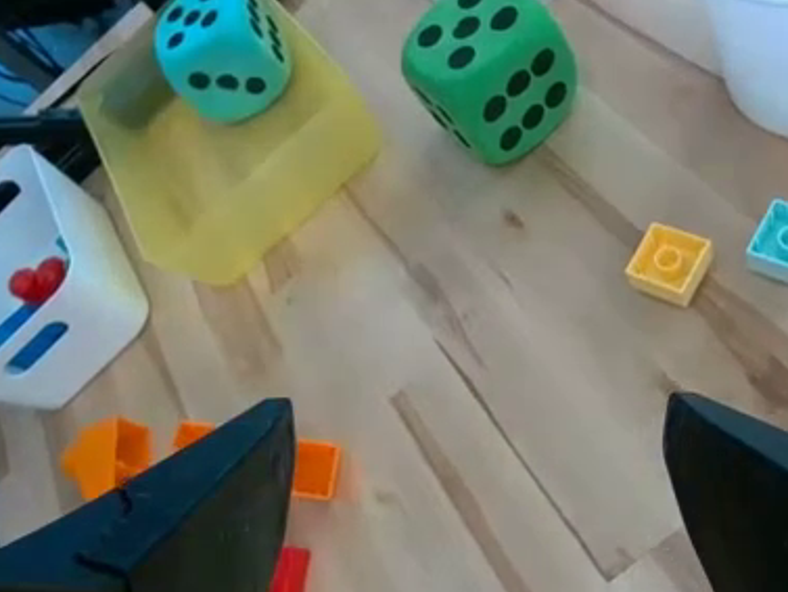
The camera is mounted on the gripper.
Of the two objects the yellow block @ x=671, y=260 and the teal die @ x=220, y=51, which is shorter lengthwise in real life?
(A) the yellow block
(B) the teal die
(A) the yellow block
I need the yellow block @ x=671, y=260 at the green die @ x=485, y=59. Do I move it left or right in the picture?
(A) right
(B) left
(B) left
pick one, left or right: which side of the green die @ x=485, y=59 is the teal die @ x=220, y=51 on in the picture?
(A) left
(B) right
(A) left
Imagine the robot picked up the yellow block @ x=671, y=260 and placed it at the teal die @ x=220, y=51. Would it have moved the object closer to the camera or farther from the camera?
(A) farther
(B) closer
(A) farther
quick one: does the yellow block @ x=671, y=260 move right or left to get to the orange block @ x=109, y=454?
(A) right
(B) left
(B) left
